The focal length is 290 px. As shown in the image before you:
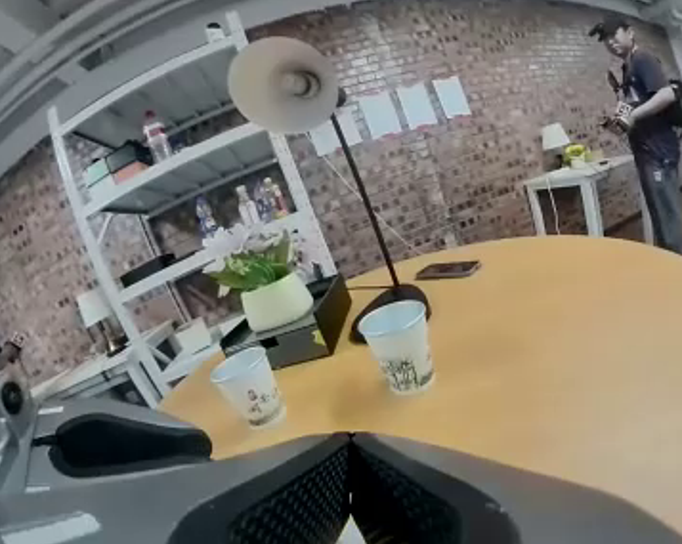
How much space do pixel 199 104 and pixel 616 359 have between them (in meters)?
1.955

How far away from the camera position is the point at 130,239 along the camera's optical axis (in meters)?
1.661

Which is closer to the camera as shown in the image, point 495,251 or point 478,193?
point 495,251

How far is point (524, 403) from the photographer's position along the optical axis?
0.216 metres

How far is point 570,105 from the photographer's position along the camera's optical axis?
1.917 meters

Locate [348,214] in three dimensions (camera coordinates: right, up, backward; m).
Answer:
(0.048, 0.367, -1.822)

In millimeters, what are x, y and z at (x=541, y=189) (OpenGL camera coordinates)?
(1550, 664, -1935)

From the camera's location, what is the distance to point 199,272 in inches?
67.95

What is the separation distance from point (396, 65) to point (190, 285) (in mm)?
1979

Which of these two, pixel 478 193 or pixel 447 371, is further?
pixel 478 193

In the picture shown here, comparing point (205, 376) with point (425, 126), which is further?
point (425, 126)

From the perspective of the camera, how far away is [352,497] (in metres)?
0.091

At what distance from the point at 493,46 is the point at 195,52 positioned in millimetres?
2099

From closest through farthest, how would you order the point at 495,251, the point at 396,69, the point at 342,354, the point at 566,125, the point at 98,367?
the point at 342,354, the point at 495,251, the point at 98,367, the point at 396,69, the point at 566,125

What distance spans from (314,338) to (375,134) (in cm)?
166.6

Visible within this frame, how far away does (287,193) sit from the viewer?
170.5 centimetres

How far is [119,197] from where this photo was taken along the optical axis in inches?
41.99

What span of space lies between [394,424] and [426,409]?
3.6cm

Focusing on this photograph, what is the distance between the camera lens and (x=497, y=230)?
1970mm

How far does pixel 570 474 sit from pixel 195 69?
1.662 metres

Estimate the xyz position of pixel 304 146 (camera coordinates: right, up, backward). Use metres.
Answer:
(-0.228, 0.786, -1.727)

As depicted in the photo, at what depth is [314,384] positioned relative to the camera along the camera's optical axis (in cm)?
38.8

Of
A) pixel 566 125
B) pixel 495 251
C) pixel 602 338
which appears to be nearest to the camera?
pixel 602 338
